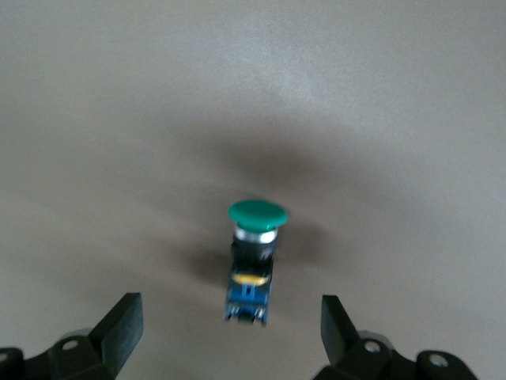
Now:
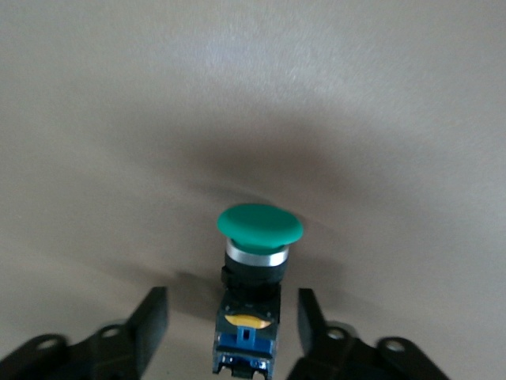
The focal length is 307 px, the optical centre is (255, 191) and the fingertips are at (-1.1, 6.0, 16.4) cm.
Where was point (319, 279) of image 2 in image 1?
[303, 246]
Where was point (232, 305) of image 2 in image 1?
[238, 269]
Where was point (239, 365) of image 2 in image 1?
[243, 314]
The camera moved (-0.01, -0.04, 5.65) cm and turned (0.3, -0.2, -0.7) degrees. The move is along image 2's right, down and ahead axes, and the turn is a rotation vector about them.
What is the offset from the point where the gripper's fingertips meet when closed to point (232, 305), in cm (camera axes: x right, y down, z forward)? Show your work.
Match in image 1: (238, 269)
Lens distortion: small
With the camera's turn undone = (238, 269) rotated by (-0.3, 0.2, 0.7) degrees = (238, 270)
Parallax in y = 270 - 305 = -35 px
Pixels from centre = 270 - 191 = 79 px
Depth = (focal length · move down - pixels from centre · move ahead) / parallax = (307 · (-0.04) - 79 · 5.65) / (-35) = (-12.28 - 446.35) / (-35) = -458.63 / (-35) = 13.1 cm
Right of the camera = (x - centre x) · depth / focal length = (232 - 255) · 13.1 / 307 = -1.0 cm
Down from the camera = (y - centre y) · depth / focal length = (305 - 191) · 13.1 / 307 = 4.9 cm
Offset = (right, down, depth) - fingertips = (-1.0, 4.9, 13.1) - (-1.1, 6.0, 16.4) = (0.1, -1.1, -3.3) cm
Would closing now pinch that exact spot? maybe
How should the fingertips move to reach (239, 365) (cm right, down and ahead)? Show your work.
Match in image 1: (243, 314)
Lens distortion: small
With the camera's turn undone = (243, 314) rotated by (-0.3, 0.2, 0.7) degrees = (243, 316)
Parallax in y = 316 - 365 = -49 px
Pixels from centre = 316 - 191 = 125 px
Depth = (focal length · move down - pixels from centre · move ahead) / parallax = (307 · (-0.04) - 125 · 5.65) / (-49) = (-12.28 - 706.25) / (-49) = -718.53 / (-49) = 14.7 cm
Right of the camera = (x - centre x) · depth / focal length = (239 - 255) · 14.7 / 307 = -0.8 cm
Down from the camera = (y - centre y) · depth / focal length = (365 - 191) · 14.7 / 307 = 8.3 cm
Offset = (right, down, depth) - fingertips = (-0.8, 8.3, 14.7) - (-1.1, 6.0, 16.4) = (0.3, 2.3, -1.7) cm
Would closing now pinch that exact spot? no
